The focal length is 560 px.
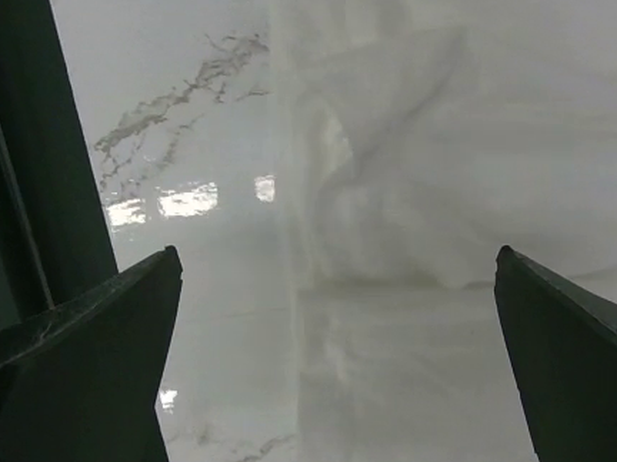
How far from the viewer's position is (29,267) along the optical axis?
0.711 feet

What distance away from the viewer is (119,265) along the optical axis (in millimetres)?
213

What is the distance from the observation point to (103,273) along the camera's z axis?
216 millimetres

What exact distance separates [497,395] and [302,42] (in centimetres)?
15.6

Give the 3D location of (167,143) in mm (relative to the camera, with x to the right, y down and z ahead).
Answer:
(-49, -31, 197)

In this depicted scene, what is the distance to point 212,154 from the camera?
0.649 feet

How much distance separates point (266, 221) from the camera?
205mm

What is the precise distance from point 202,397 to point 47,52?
14.1 cm

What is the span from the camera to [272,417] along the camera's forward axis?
0.231m

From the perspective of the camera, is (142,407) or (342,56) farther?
(342,56)

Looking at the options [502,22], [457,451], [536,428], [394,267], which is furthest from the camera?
[457,451]

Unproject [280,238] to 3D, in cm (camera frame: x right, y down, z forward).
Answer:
(-1.0, 0.3, 20.7)

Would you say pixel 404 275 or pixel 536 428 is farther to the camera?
pixel 404 275

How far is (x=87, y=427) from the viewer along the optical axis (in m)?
0.101

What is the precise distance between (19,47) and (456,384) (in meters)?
0.202

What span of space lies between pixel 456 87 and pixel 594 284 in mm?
89

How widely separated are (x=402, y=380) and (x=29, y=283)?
0.148 meters

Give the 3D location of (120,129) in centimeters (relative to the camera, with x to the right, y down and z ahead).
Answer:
(-6.5, -3.6, 19.7)

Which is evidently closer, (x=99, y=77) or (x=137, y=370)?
(x=137, y=370)

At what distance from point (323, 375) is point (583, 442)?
13.6 cm

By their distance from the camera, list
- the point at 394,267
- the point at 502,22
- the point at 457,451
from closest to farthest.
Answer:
the point at 502,22 < the point at 394,267 < the point at 457,451

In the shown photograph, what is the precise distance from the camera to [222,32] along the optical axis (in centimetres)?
18.4

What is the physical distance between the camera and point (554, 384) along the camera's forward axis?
109 millimetres
